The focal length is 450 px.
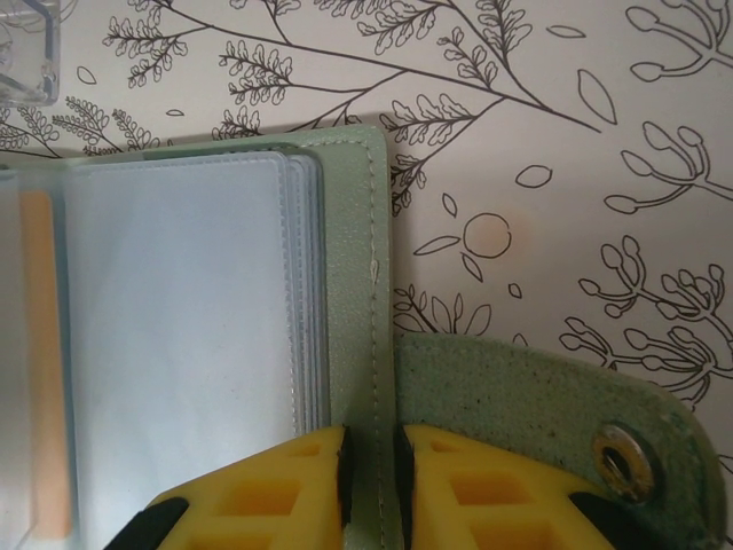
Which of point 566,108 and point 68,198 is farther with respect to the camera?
point 68,198

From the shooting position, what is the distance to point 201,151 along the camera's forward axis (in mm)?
102

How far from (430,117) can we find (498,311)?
4.0 cm

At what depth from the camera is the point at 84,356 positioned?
104 millimetres

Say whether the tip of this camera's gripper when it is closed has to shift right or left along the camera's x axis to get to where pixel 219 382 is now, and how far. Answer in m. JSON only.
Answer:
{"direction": "left", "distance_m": 0.033}

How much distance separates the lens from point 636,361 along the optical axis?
80 millimetres

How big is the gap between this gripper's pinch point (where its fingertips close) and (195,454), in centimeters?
4.0

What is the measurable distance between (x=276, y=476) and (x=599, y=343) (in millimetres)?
61

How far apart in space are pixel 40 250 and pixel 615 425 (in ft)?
0.40

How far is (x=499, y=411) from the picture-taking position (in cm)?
7.7

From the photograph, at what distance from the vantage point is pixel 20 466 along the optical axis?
0.11m

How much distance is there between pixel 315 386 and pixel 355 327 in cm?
1.5

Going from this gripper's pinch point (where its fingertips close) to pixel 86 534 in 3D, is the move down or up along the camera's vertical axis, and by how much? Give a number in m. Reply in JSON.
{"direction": "down", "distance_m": 0.029}

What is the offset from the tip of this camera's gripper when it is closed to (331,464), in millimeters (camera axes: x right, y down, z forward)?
(-8, -4, -19)

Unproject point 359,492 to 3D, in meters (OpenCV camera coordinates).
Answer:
(-0.002, 0.044, 0.089)

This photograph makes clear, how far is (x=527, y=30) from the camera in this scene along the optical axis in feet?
0.27

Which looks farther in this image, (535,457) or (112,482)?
(112,482)

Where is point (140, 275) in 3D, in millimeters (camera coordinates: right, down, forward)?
(-51, 0, 98)

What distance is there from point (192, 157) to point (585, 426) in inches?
3.46

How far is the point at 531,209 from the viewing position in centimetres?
8.4

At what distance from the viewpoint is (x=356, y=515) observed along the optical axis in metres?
0.09

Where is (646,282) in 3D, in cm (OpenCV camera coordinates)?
(4.9, 0.1, 7.9)

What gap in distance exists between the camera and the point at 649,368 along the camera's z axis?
0.08 meters

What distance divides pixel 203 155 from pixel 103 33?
0.143 ft

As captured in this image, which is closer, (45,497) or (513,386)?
(513,386)
